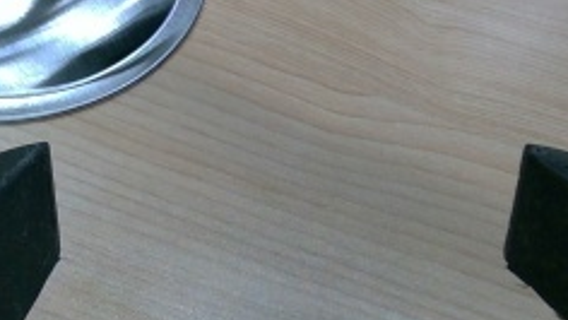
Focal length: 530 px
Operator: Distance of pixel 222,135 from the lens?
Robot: 177 millimeters.
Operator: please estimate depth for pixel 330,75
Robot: 199 millimeters.
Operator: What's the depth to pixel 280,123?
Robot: 184 millimeters.
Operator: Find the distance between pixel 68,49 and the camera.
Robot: 177 millimeters.
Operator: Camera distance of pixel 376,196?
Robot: 178 millimeters.
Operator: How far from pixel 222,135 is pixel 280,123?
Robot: 21 millimeters.
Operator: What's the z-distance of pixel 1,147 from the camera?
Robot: 160 millimeters.
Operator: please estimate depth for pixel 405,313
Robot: 161 millimeters.
